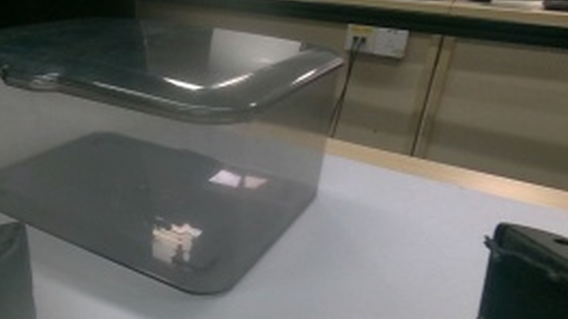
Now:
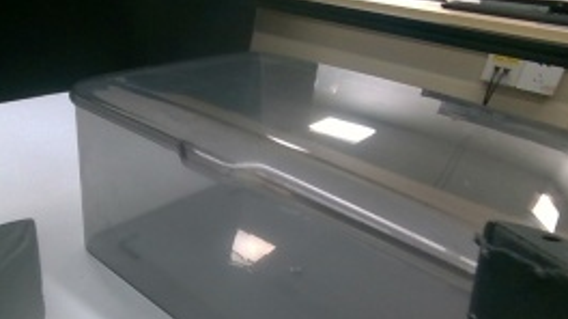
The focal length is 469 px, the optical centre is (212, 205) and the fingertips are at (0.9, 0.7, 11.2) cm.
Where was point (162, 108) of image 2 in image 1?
out of view
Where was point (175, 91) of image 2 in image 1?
[6, 41]
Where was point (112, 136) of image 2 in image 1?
out of view
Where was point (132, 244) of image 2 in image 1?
[1, 184]
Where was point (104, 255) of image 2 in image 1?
out of view
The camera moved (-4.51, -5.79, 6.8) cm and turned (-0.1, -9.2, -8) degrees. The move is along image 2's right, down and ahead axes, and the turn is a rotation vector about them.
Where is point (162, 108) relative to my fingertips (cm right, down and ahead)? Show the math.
Match in image 1: out of view, so can't triangulate
Depth by eye ~ 21.6 cm
Right of the camera = (x - centre x) * depth / focal length = (162 - 212) * 21.6 / 469 = -2.3 cm
Down from the camera = (y - centre y) * depth / focal length = (108 - 205) * 21.6 / 469 = -4.5 cm
From the fingertips = (right, down, depth) - fingertips = (-2.3, -4.5, 21.6) - (0.9, 0.7, 11.2) = (-3.2, -5.2, 10.4) cm
Would closing now pinch that exact spot? no
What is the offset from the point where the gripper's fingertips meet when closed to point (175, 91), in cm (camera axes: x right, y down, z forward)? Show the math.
Match in image 1: (6, 41)
Lens distortion: small
Without the rotation = (6, 41) rotated by (0.1, 9.2, 8) degrees = (113, 28)
Shift in y = 28 - 91 = -63 px
Pixels from centre = 28 - 205 = -177 px
Depth = (focal length * move down - pixels from centre * move ahead) / shift = (469 * (-5.79) - (-177) * 6.8) / (-63) = (-2715.51 - (-1203.6)) / (-63) = -1511.91 / (-63) = 24.0 cm
Right of the camera = (x - centre x) * depth / focal length = (175 - 212) * 24.0 / 469 = -1.9 cm
Down from the camera = (y - centre y) * depth / focal length = (91 - 205) * 24.0 / 469 = -5.8 cm
From the fingertips = (right, down, depth) - fingertips = (-1.9, -5.8, 24.0) - (0.9, 0.7, 11.2) = (-2.8, -6.5, 12.8) cm
Would closing now pinch that exact spot? no
